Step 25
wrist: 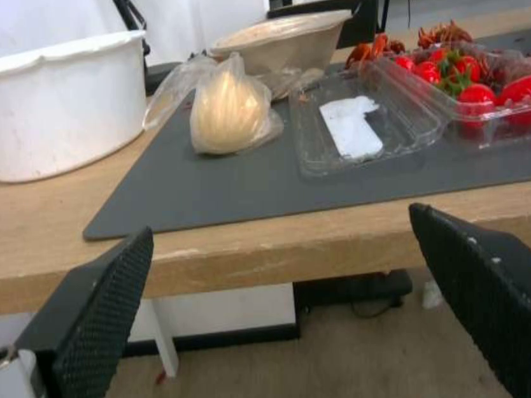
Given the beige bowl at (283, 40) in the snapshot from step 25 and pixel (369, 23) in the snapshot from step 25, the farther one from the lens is pixel (369, 23) in the snapshot from step 25.
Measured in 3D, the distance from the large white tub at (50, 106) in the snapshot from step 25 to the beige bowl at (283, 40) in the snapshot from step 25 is 251 mm.
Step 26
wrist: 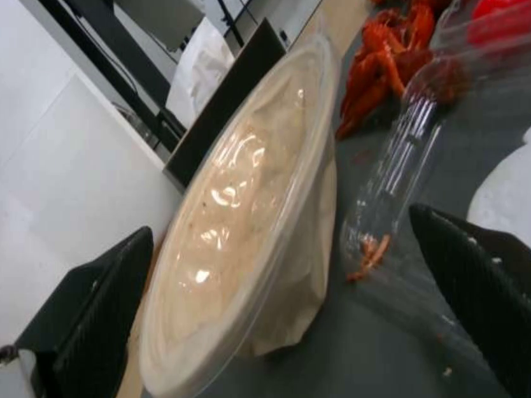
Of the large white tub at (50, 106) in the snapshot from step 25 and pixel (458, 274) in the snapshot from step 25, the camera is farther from the large white tub at (50, 106) in the snapshot from step 25.
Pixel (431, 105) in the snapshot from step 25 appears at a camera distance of 251 mm.
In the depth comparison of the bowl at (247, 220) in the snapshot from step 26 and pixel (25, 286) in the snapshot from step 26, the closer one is the bowl at (247, 220) in the snapshot from step 26.
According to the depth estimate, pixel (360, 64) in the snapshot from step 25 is 392 mm from the camera.
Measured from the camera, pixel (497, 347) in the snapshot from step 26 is 80 mm away.
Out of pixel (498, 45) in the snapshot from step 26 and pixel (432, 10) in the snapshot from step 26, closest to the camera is pixel (498, 45) in the snapshot from step 26.
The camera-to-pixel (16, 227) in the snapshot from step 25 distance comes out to 255 mm.
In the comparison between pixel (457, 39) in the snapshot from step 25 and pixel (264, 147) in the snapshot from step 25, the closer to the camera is pixel (264, 147) in the snapshot from step 25.
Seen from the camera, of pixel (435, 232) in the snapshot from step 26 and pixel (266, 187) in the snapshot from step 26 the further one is pixel (266, 187) in the snapshot from step 26.
